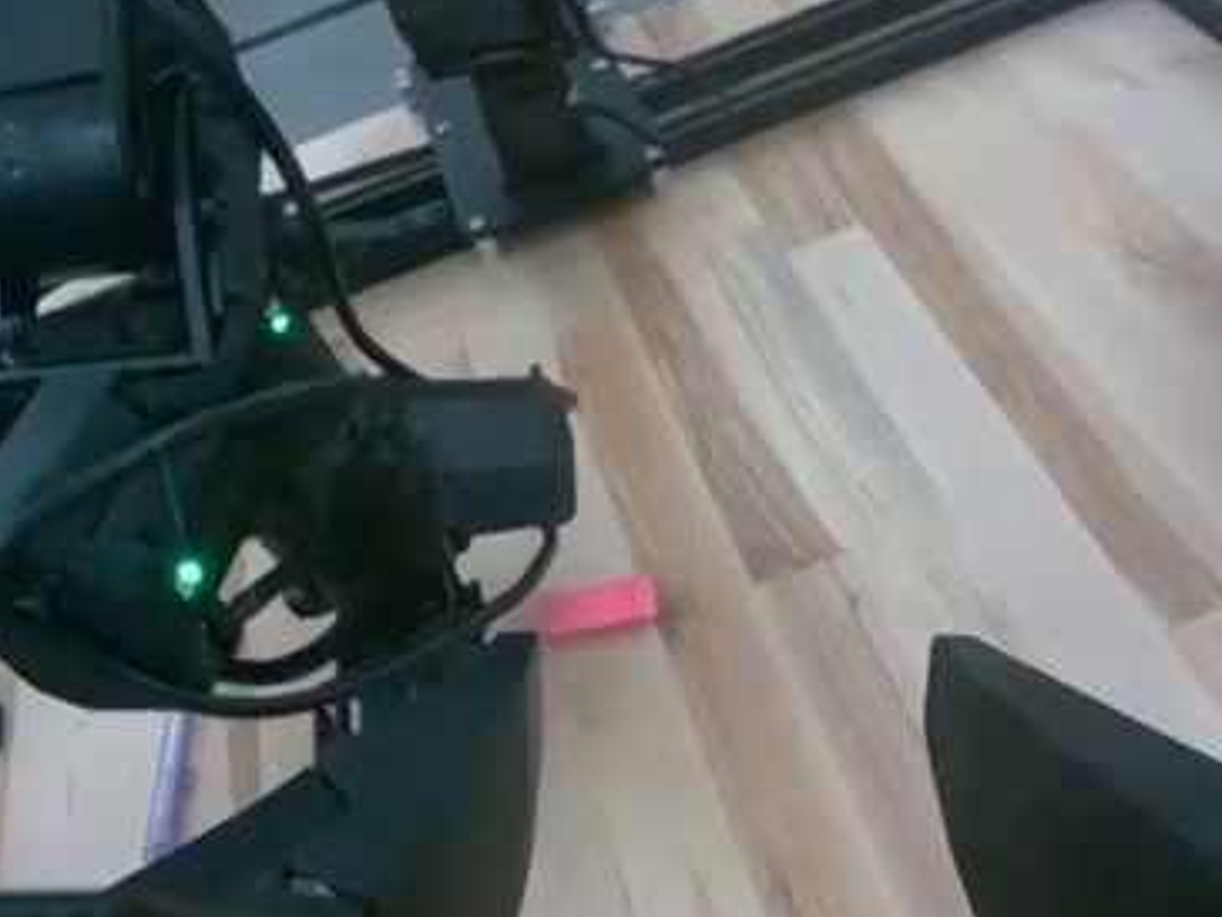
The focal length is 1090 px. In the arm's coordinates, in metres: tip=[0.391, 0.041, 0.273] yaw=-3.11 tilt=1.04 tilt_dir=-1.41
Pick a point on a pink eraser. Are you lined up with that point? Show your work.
Pink eraser: pixel (619, 602)
Where the gripper would land, going straight down: below the image
Gap right in the image ≈ -0.083 m
Gap up in the image ≈ 0.197 m
Image right, in the arm's axes = (cos(yaw), sin(yaw)) = (cos(-3.11), sin(-3.11)) = (-1.000, -0.032)
Image up, in the arm's axes = (-sin(yaw), cos(yaw)) = (0.032, -1.000)
Move = gap right × image right + gap up × image up = -0.083 × (-1.000, -0.032) + 0.197 × (0.032, -1.000) = (0.089, -0.194) m
Goal = tip + move = (0.391, 0.041) + (0.089, -0.194) = (0.480, -0.153) m
Length of the move = √(0.089² + (-0.194)²) = 0.213 m
Lined up (within 0.02 m)? 0.213 ≥ 0.02, so no
